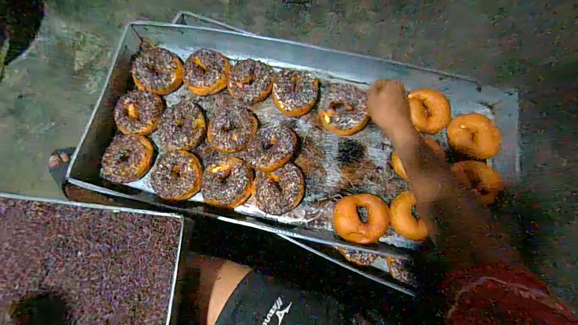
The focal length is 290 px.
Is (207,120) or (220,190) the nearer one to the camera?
(220,190)

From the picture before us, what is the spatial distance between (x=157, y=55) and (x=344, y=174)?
1.571ft

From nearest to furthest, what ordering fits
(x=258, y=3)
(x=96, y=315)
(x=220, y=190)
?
(x=96, y=315) < (x=220, y=190) < (x=258, y=3)

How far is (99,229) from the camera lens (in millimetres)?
446

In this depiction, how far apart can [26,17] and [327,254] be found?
4.193 ft

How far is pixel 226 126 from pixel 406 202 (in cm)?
38.1

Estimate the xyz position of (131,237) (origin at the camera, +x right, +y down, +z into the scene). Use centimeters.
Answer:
(-24.4, 11.7, 44.5)

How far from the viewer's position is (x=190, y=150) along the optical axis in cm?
57.6

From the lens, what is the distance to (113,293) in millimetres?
426

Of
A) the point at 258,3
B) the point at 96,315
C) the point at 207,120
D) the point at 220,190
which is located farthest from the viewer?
the point at 258,3

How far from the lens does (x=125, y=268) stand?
435mm

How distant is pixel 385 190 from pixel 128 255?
47.1cm

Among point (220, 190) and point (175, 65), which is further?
point (175, 65)

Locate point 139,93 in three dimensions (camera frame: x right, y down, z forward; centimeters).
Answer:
(-31.6, -14.5, 60.7)

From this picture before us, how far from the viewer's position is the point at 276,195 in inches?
21.33

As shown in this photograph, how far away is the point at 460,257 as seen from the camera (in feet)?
1.52

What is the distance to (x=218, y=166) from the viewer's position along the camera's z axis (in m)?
0.57

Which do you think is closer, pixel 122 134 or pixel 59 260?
pixel 59 260

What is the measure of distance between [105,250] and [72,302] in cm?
8.5

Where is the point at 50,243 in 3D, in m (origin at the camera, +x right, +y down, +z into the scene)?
(-0.366, 0.125, 0.442)

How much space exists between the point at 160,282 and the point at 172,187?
182 mm

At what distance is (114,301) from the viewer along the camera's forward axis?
42.2 centimetres

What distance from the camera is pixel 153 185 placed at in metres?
0.55
